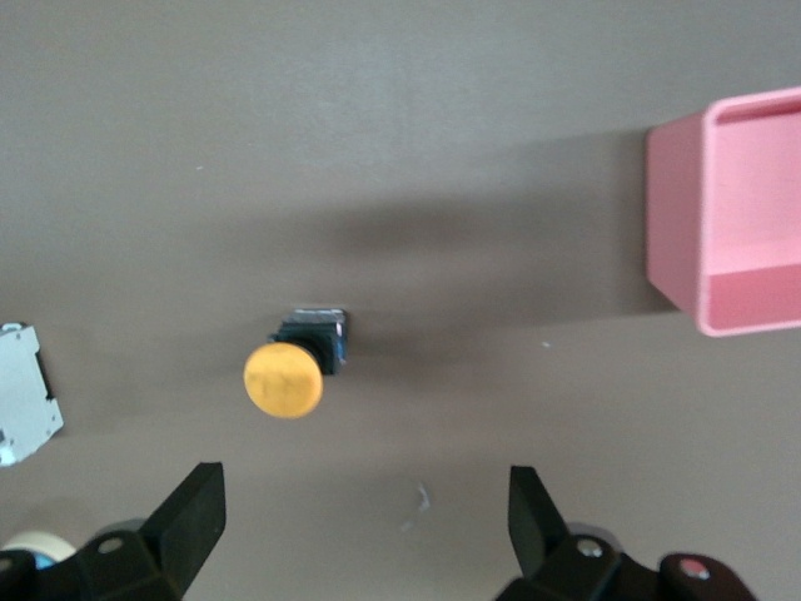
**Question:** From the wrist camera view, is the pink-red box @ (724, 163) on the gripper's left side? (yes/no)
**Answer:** no

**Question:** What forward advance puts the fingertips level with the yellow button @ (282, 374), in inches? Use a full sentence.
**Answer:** Ignoring sideways offset, the yellow button @ (282, 374) is ahead of the fingertips along the approach axis by 2.9in.

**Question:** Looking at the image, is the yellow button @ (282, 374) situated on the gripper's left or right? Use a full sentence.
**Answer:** The side of the gripper that the yellow button @ (282, 374) is on is the left.

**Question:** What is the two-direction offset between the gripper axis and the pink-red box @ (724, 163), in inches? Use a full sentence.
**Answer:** The alignment correction needed for the pink-red box @ (724, 163) in gripper coordinates is 7.7in to the right and 5.0in up.

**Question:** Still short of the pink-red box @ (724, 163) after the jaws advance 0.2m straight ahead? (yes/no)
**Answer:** no

